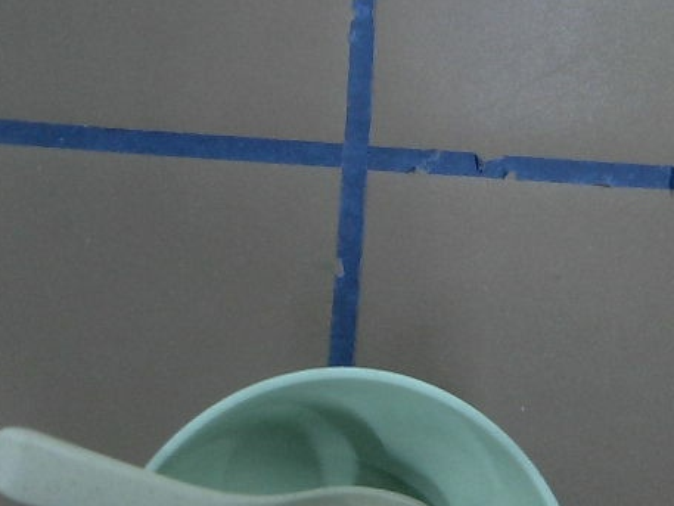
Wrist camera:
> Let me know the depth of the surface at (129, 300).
about 25.6 centimetres
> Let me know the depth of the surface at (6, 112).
about 26.8 centimetres
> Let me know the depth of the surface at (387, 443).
about 22.9 centimetres
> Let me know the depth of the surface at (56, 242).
about 26.0 centimetres
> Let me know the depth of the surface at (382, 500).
about 22.5 centimetres
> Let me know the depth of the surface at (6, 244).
about 26.0 centimetres
